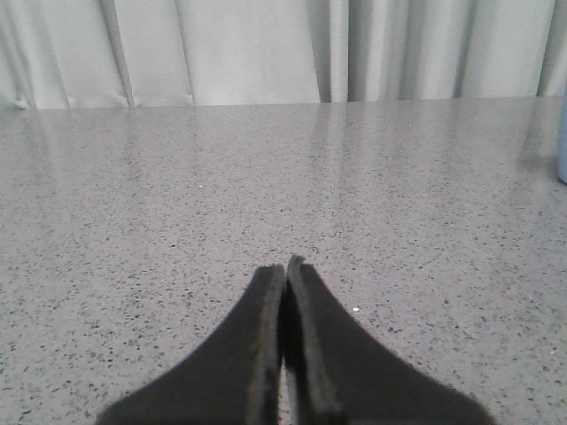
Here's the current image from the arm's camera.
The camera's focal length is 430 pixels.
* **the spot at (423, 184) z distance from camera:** 0.38 meters
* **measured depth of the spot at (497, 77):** 0.70 meters
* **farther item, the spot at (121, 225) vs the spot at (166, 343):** the spot at (121, 225)
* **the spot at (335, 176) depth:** 0.40 meters
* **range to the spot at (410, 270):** 0.26 meters
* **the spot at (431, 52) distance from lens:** 0.67 meters
